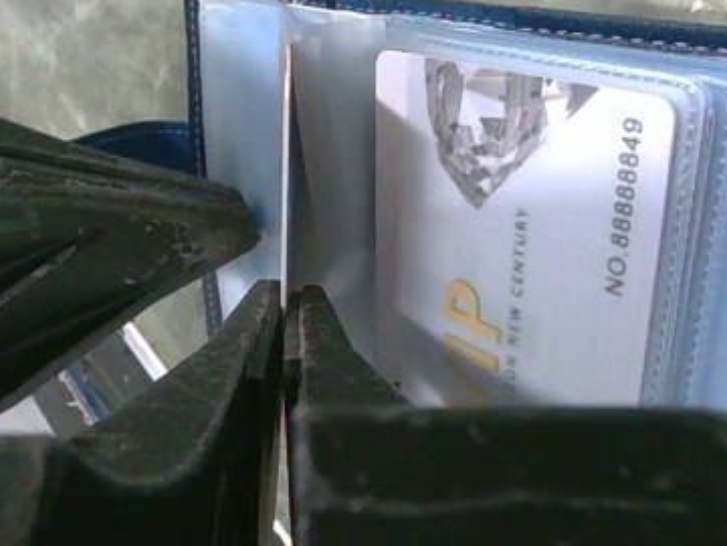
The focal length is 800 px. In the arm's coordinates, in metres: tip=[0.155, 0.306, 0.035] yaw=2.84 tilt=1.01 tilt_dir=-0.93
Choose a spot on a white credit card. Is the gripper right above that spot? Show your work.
White credit card: at (522, 185)
Going straight down, the gripper lands at: (360, 270)
Gap right in the image: about 0.038 m
Gap up in the image: about 0.029 m
Image right, in the arm's axes = (cos(yaw), sin(yaw)) = (cos(2.84), sin(2.84)) = (-0.955, 0.297)
Image up, in the arm's axes = (-sin(yaw), cos(yaw)) = (-0.297, -0.955)
Move = gap right * image right + gap up * image up = 0.038 * (-0.955, 0.297) + 0.029 * (-0.297, -0.955) = (-0.045, -0.016) m
Target = tip + move = (0.155, 0.306) + (-0.045, -0.016) = (0.110, 0.290) m
Length of the move = sqrt((-0.045)^2 + (-0.016)^2) = 0.048 m
Lined up (within 0.02 m)? 0.048 >= 0.02, so no
